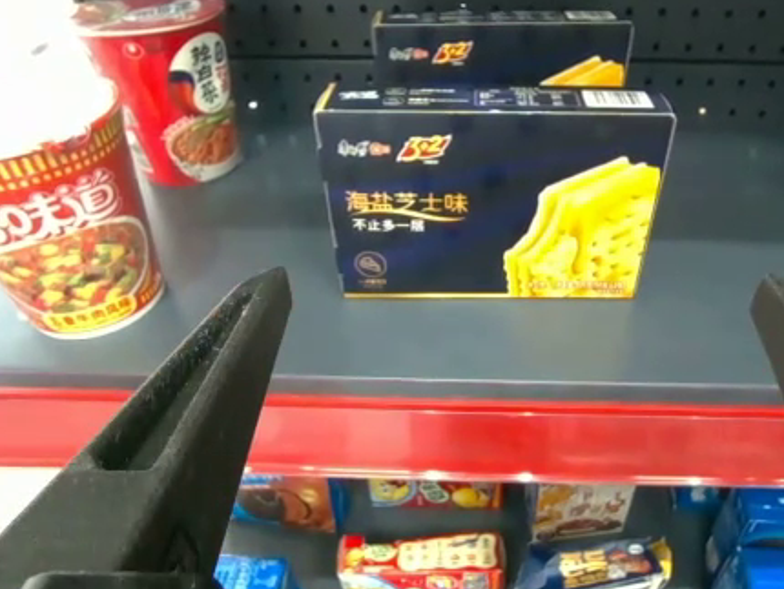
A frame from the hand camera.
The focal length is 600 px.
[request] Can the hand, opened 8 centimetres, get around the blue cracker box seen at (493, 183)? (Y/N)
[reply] N
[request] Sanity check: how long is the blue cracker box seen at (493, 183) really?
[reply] It's 15.7 centimetres long.
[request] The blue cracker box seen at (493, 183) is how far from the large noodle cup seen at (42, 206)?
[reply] About 19.3 centimetres apart.
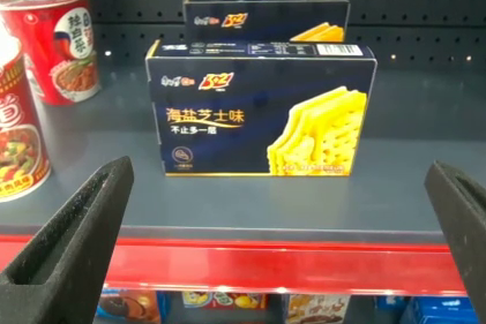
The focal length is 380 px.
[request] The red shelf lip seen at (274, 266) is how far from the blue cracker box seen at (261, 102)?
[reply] About 12.1 centimetres apart.
